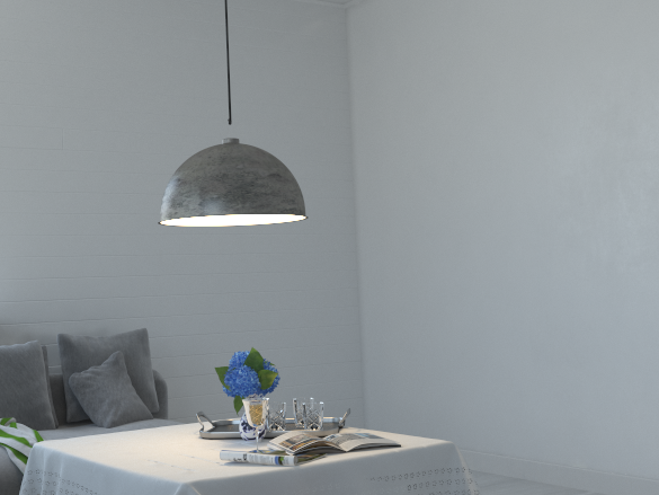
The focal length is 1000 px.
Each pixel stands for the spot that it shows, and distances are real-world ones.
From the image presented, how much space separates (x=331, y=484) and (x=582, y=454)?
11.1ft

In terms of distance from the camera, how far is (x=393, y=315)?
7.85 metres

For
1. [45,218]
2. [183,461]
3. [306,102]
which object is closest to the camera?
[183,461]

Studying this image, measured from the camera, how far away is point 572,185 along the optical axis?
636 centimetres

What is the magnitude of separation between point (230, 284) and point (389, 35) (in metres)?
2.32

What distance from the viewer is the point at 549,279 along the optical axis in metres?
6.54

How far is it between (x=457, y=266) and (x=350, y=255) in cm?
124

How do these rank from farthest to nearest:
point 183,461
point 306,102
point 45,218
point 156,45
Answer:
point 306,102, point 156,45, point 45,218, point 183,461

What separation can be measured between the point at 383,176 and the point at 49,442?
4.31 m

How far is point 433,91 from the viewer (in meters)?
7.44

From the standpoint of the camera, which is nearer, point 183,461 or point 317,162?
point 183,461

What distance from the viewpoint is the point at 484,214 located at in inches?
276

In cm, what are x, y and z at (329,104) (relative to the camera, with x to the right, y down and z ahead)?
(0, -118, 820)

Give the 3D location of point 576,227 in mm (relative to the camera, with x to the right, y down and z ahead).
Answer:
(1551, -129, 6343)

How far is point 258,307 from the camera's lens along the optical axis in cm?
769

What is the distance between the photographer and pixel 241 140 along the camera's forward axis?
7692mm

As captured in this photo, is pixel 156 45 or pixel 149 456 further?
pixel 156 45

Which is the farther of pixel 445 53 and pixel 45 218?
pixel 445 53

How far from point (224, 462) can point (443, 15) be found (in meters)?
4.71

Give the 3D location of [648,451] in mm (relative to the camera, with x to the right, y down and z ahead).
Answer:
(1856, 1187, 5928)

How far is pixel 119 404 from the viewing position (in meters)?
6.10

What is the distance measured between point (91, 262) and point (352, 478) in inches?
156

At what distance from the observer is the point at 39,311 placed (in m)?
6.71
